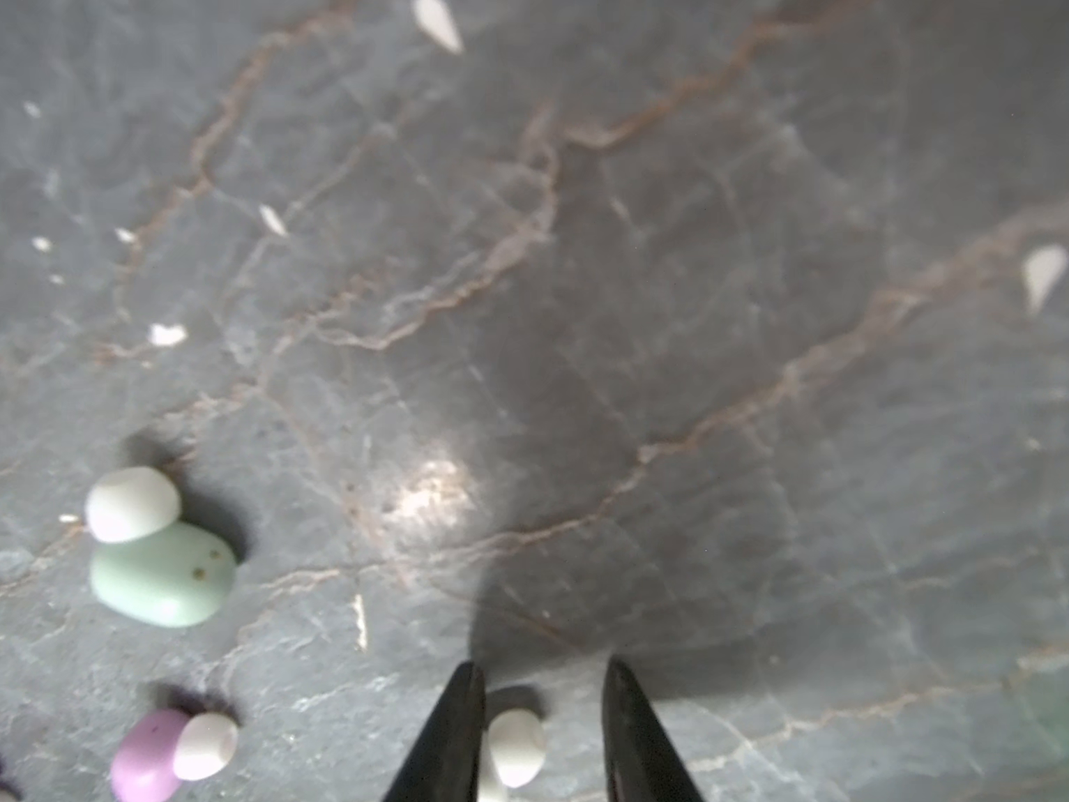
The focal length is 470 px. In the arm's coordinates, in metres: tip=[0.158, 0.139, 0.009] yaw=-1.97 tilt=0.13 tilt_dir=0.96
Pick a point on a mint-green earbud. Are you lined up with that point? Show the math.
Mint-green earbud: at (162, 576)
Where the gripper would land: (543, 674)
Gap right in the image ≈ -0.063 m
Gap up in the image ≈ 0.031 m
Image right, in the arm's axes = (cos(yaw), sin(yaw)) = (cos(-1.97), sin(-1.97)) = (-0.389, -0.921)
Image up, in the arm's axes = (-sin(yaw), cos(yaw)) = (0.921, -0.389)
Move = gap right * image right + gap up * image up = -0.063 * (-0.389, -0.921) + 0.031 * (0.921, -0.389) = (0.053, 0.046) m
New position = tip + move = (0.158, 0.139) + (0.053, 0.046) = (0.211, 0.185) m
Length of the move = sqrt(0.053^2 + 0.046^2) = 0.070 m
Lined up (within 0.02 m)? 0.070 >= 0.02, so no
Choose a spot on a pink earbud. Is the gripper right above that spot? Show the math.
Pink earbud: at (144, 761)
Where the gripper would land: (543, 674)
Gap right in the image ≈ -0.087 m
Gap up in the image ≈ -0.021 m
Image right, in the arm's axes = (cos(yaw), sin(yaw)) = (cos(-1.97), sin(-1.97)) = (-0.389, -0.921)
Image up, in the arm's axes = (-sin(yaw), cos(yaw)) = (0.921, -0.389)
Move = gap right * image right + gap up * image up = -0.087 * (-0.389, -0.921) + (-0.021) * (0.921, -0.389) = (0.015, 0.088) m
New position = tip + move = (0.158, 0.139) + (0.015, 0.088) = (0.173, 0.227) m
Length of the move = sqrt(0.015^2 + 0.088^2) = 0.089 m
Lined up (within 0.02 m)? 0.089 >= 0.02, so no
